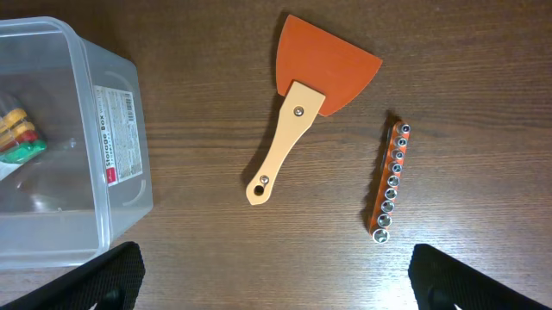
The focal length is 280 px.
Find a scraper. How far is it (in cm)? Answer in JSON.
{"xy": [326, 69], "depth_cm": 26.7}
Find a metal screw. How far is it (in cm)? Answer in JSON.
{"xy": [297, 111], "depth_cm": 27.4}
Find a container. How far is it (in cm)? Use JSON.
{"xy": [75, 195], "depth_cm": 31.8}
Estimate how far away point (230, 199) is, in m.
0.305
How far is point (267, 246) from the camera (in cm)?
30.8
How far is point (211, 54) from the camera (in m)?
0.287
